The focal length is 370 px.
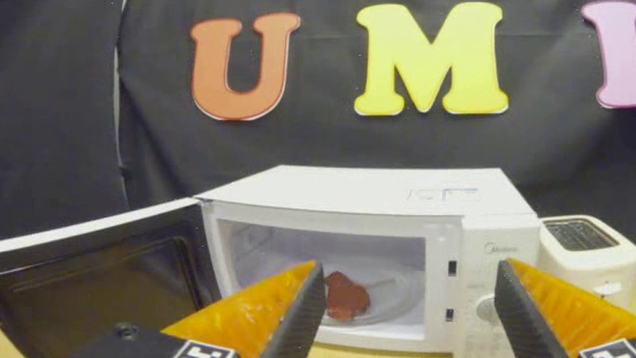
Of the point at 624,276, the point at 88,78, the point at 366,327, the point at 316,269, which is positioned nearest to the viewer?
the point at 316,269

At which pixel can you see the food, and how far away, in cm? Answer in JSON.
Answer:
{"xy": [345, 293], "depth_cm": 52.8}

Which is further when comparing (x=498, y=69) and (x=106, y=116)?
(x=106, y=116)

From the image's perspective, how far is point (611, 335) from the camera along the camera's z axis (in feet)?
0.229

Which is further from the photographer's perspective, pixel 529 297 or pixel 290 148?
pixel 290 148

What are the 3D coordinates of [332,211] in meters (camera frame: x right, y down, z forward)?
(0.015, 0.042, 0.413)

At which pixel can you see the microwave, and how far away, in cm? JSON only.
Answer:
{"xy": [394, 190], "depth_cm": 49.2}

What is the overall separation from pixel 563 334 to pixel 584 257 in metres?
0.389

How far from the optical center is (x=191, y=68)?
2.893 ft

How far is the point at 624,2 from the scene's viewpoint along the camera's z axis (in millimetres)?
517

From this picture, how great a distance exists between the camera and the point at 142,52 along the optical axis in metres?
0.862

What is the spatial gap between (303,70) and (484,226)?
0.656 m

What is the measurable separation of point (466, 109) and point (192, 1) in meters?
0.789

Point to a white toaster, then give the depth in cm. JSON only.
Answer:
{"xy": [593, 252], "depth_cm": 36.9}

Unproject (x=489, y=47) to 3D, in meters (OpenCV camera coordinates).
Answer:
(0.378, -0.332, 0.693)

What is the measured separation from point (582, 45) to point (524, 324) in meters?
0.813

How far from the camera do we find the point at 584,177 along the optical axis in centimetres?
64.5

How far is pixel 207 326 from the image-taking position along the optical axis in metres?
0.106

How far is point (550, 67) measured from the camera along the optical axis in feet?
2.097

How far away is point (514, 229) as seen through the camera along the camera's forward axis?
0.320 meters
